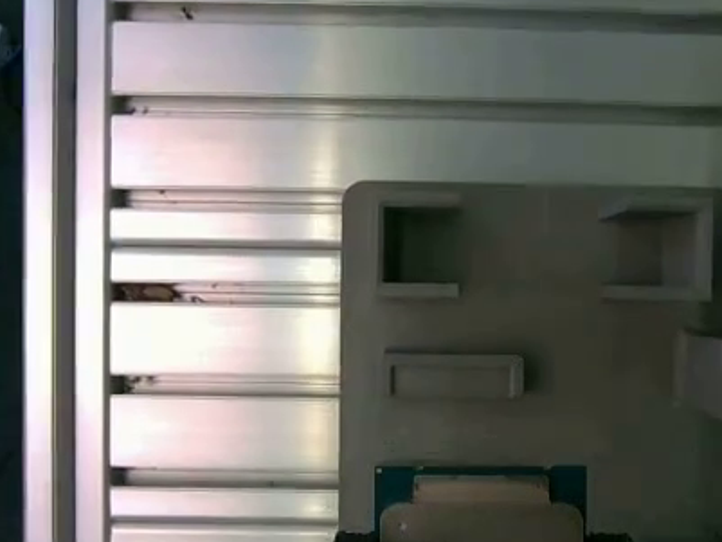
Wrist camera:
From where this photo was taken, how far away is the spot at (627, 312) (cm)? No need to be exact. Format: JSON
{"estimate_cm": 29}
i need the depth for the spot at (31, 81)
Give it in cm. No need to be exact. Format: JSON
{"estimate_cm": 32}
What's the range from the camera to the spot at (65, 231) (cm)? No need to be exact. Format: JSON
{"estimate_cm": 32}
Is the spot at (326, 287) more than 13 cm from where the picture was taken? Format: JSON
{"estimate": true}
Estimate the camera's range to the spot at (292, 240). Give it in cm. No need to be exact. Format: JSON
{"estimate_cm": 31}
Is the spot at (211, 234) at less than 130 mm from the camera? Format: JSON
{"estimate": false}
